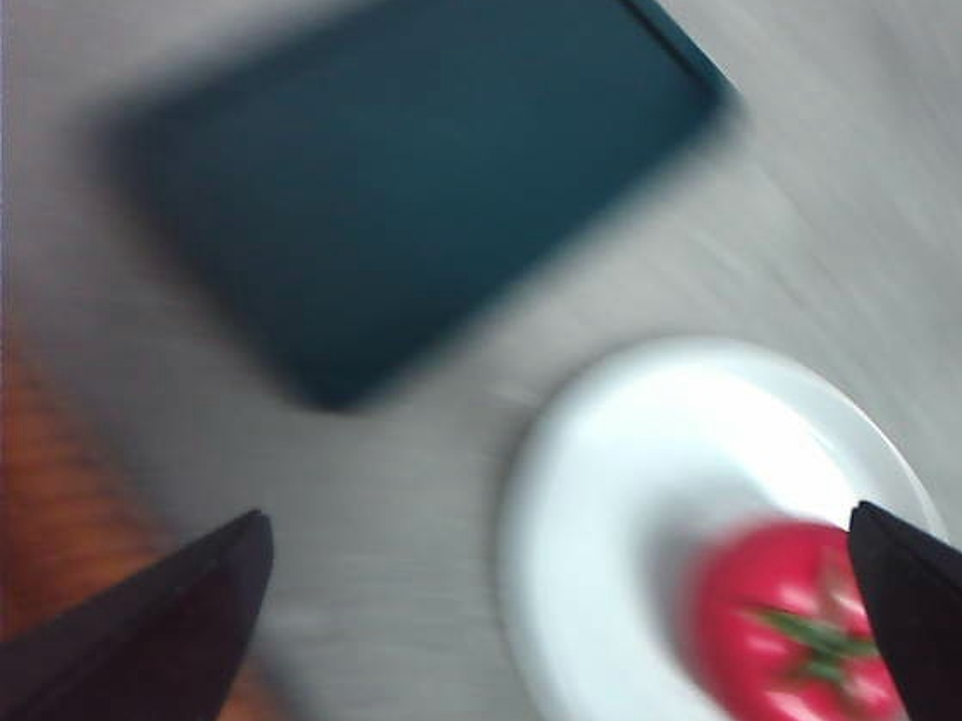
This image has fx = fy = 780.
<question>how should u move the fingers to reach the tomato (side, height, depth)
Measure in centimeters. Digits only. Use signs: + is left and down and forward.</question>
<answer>(-7.4, 12.0, 10.5)</answer>
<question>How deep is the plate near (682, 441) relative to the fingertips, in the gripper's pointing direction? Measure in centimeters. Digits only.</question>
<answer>20.3</answer>
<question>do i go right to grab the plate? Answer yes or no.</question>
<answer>Yes</answer>
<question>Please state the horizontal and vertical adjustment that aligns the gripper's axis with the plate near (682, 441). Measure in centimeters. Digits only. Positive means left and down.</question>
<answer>(-5.1, 9.2)</answer>
